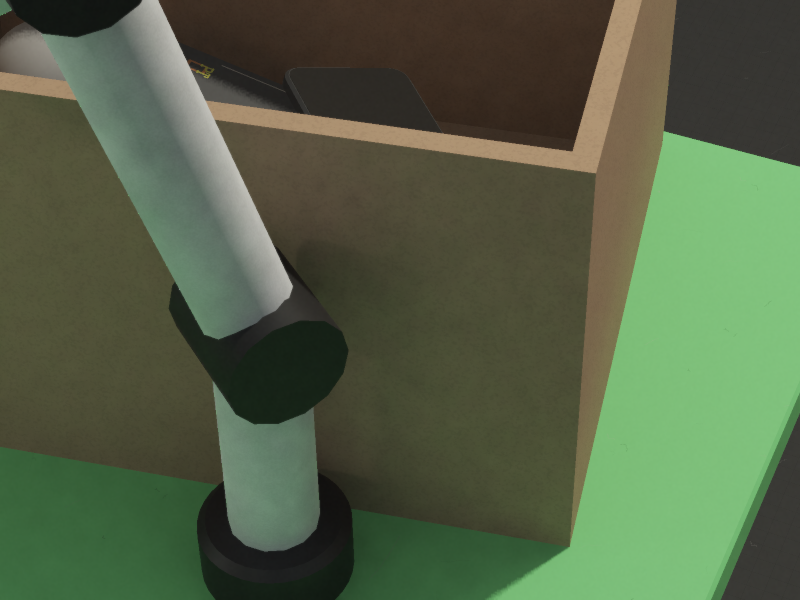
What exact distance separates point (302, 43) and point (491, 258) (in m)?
0.356

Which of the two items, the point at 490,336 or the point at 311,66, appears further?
the point at 311,66

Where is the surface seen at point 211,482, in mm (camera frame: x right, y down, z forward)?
(-89, 86, 924)

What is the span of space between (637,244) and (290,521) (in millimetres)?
285

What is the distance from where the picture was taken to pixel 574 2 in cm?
104.2

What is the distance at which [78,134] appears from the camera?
31.22 inches

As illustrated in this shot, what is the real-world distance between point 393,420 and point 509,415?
0.177 ft

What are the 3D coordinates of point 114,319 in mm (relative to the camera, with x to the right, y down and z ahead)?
(-125, 9, 863)

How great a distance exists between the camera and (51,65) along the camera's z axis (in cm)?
106.6

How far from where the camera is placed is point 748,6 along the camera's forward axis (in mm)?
2835

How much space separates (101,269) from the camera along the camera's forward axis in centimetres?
84.3

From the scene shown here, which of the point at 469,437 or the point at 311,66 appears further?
the point at 311,66

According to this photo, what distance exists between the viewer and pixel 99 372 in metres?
0.889

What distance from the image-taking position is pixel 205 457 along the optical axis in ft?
2.992

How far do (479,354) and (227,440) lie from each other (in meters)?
0.111

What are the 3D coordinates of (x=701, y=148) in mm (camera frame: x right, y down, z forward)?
(169, -85, 1102)

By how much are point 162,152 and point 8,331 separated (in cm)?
23.6

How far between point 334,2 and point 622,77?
1.059ft

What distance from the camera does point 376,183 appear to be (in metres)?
0.773

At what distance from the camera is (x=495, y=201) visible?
0.764 meters

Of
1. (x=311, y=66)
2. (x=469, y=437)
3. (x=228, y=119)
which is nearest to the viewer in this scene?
(x=228, y=119)

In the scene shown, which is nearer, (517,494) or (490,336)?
(490,336)

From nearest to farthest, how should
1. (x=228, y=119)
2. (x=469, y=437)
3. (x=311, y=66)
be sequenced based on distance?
(x=228, y=119) → (x=469, y=437) → (x=311, y=66)
